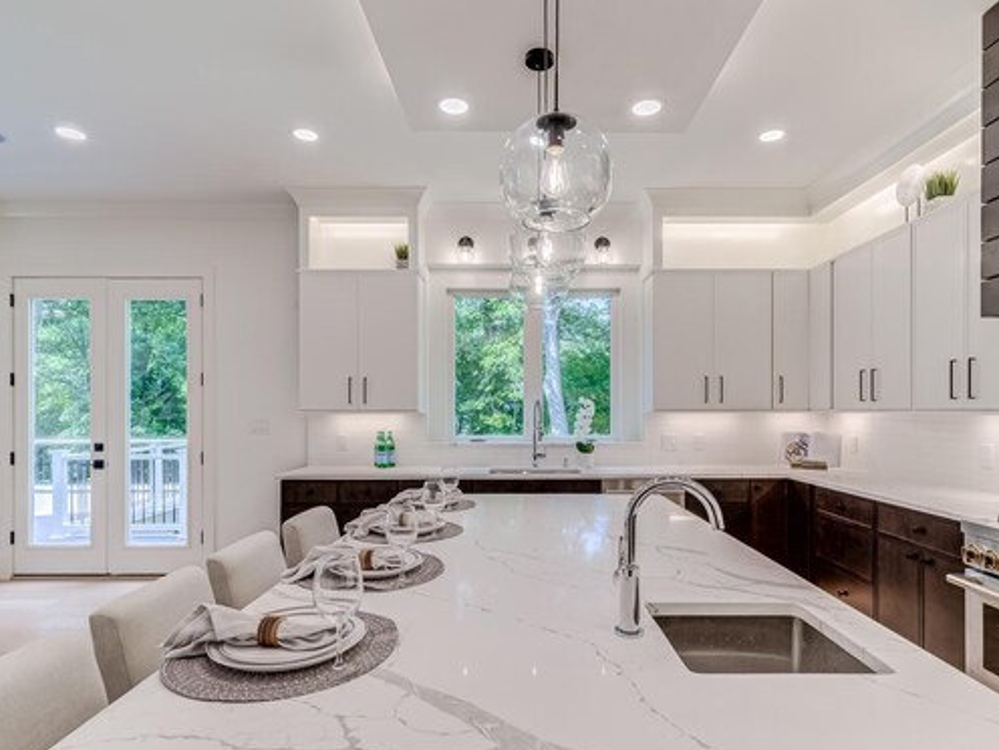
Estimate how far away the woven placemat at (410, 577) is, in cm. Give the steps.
Opposite edges: (365, 591), (440, 560)
Real size ≈ 20.5 cm
Size in the image = √((440 - 365)² + (591 - 560)²) = 81 px
Focal length ≈ 580 px
Distance from the camera = focal length · real size / size in the image = 580 · 20.5 / 81 = 146.8 cm
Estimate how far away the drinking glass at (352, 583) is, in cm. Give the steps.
Opposite edges: (336, 543), (336, 665)
Real size ≈ 23.1 cm
Size in the image = 665 - 543 = 122 px
Distance from the camera = focal length · real size / size in the image = 580 · 23.1 / 122 = 109.8 cm
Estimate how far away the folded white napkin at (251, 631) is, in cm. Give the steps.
Opposite edges: (171, 632), (340, 623)
Real size ≈ 29.0 cm
Size in the image = √((340 - 171)² + (632 - 623)²) = 169 px
Distance from the camera = focal length · real size / size in the image = 580 · 29.0 / 169 = 99.5 cm
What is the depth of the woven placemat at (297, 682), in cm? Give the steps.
Opposite edges: (164, 687), (398, 632)
Real size ≈ 37.4 cm
Size in the image = √((398 - 164)² + (687 - 632)²) = 240 px
Distance from the camera = focal length · real size / size in the image = 580 · 37.4 / 240 = 90.4 cm
